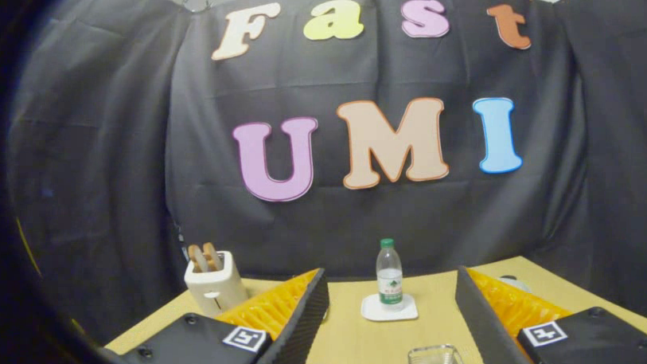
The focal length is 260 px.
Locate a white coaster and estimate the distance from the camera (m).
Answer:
(389, 307), 0.559 m

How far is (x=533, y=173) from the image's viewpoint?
67.0 cm

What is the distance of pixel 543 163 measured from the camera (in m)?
0.648

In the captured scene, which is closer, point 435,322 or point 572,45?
point 435,322

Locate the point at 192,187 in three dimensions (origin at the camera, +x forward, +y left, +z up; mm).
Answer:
(932, 519, -31)

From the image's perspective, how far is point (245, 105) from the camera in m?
0.884

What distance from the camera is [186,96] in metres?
0.924

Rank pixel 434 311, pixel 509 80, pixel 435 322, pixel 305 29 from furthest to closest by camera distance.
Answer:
pixel 305 29
pixel 509 80
pixel 434 311
pixel 435 322

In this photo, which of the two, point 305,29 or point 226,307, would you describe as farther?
point 305,29

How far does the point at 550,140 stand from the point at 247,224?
1128 millimetres

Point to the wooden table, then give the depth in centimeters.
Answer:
(374, 351), 42.1 centimeters

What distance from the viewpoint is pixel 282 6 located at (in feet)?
2.784

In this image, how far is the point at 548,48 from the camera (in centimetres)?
61.0

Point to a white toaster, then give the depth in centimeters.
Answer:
(215, 280), 51.8 centimeters

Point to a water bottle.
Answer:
(389, 274)

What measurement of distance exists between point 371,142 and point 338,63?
0.344 metres

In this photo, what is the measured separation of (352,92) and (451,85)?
340mm

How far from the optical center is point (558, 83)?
0.598 m

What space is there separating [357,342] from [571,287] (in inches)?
22.79

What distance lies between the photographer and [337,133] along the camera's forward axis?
2.713 ft

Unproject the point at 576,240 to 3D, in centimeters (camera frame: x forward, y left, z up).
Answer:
(60.2, -90.7, -27.9)
